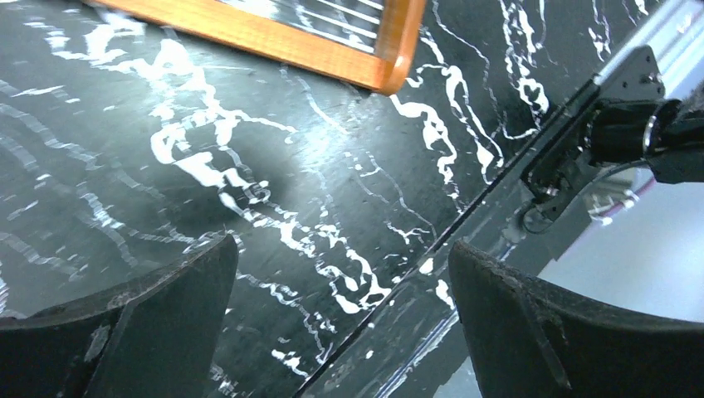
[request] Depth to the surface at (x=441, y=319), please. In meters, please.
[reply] 0.343 meters
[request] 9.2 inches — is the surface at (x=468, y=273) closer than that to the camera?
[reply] yes
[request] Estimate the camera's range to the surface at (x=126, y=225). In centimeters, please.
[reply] 22.7 centimeters
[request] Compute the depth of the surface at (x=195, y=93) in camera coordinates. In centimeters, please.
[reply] 22.7 centimeters
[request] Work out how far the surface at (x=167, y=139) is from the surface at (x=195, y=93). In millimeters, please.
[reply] 35 millimeters
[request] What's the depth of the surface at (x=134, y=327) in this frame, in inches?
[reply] 3.2 inches
